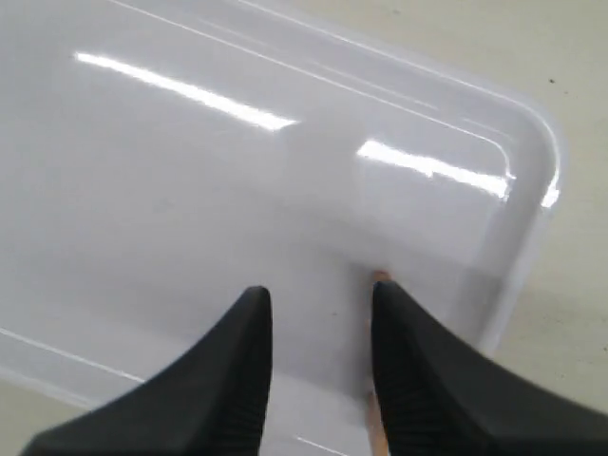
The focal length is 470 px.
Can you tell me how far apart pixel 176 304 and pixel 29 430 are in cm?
9.9

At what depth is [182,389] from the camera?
69 millimetres

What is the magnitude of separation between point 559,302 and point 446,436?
17.2cm

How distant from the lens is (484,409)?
2.41 inches

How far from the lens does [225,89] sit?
195 mm

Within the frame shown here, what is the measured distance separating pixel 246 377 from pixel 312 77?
139mm

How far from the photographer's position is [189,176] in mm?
202

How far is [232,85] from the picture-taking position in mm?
195

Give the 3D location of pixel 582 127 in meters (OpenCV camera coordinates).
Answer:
(0.114, -0.033, 0.193)

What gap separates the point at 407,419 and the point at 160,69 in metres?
0.17

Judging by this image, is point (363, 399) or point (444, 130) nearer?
point (444, 130)

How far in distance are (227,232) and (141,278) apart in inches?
1.76

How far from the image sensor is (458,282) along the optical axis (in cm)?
20.5

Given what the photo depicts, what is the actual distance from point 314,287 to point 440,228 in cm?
6.0

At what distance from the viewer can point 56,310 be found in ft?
0.70

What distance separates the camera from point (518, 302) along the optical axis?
206mm

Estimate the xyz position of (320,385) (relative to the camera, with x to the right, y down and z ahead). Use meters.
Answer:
(0.008, 0.080, 0.215)

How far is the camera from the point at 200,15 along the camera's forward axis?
0.19m

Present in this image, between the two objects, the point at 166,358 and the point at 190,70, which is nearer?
the point at 190,70

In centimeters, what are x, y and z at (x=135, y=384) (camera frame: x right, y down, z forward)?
(-7.7, 8.0, 21.8)

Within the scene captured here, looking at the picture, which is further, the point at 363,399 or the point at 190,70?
the point at 363,399
